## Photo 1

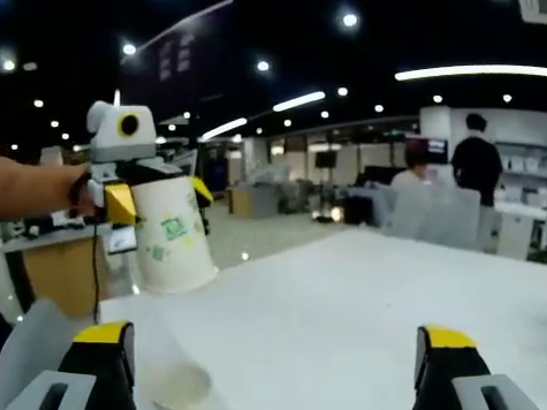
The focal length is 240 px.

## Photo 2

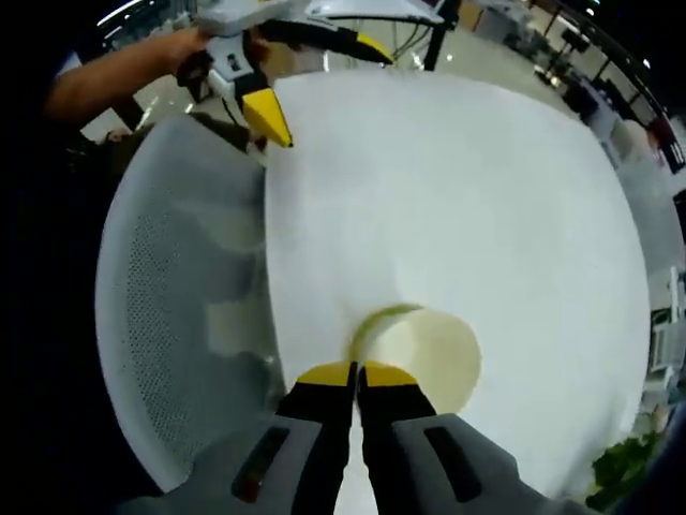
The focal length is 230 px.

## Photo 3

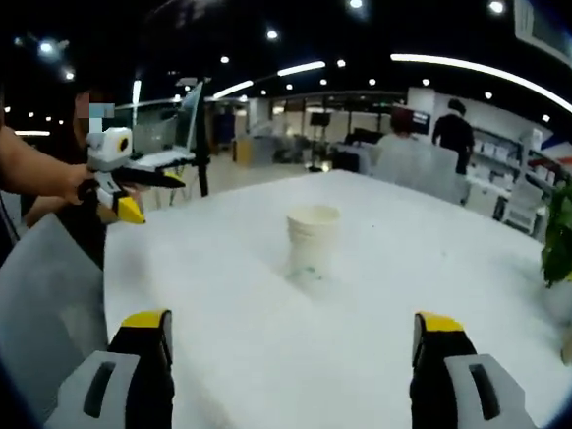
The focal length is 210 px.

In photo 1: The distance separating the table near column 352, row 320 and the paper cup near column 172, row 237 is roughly 45 centimeters.
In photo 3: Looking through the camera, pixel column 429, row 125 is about 228 centimeters away.
